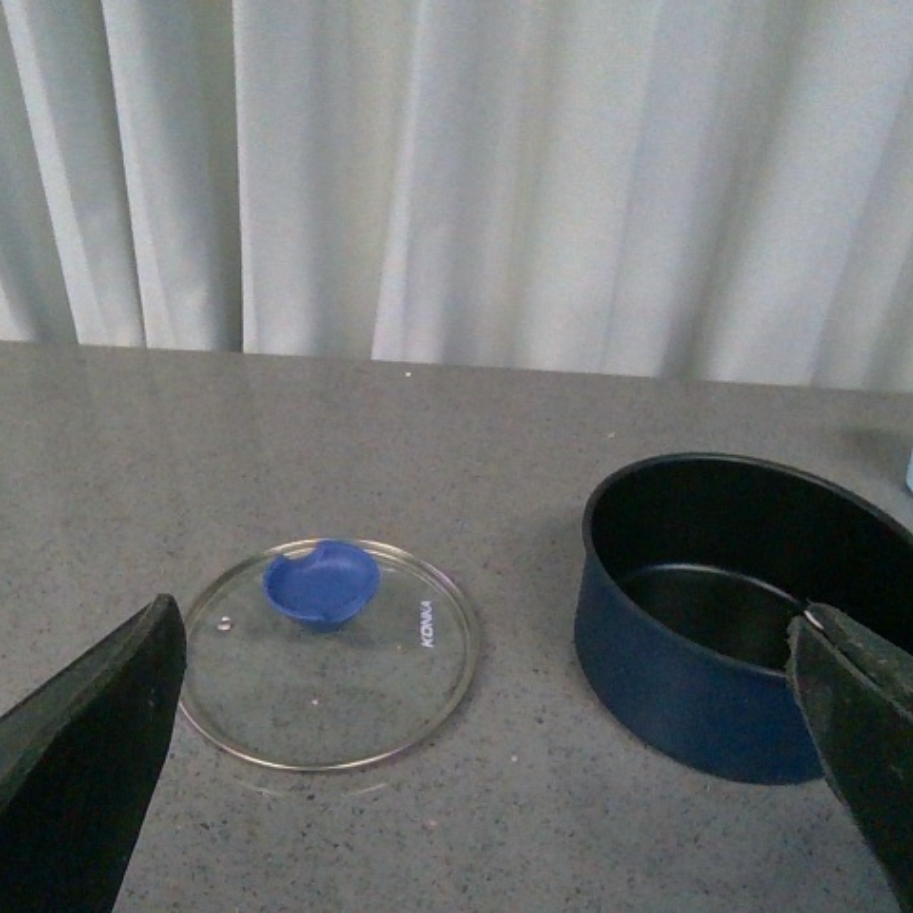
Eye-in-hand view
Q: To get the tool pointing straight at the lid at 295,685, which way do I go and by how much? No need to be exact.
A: left 7 cm and down 23 cm
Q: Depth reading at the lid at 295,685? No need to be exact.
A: 39 cm
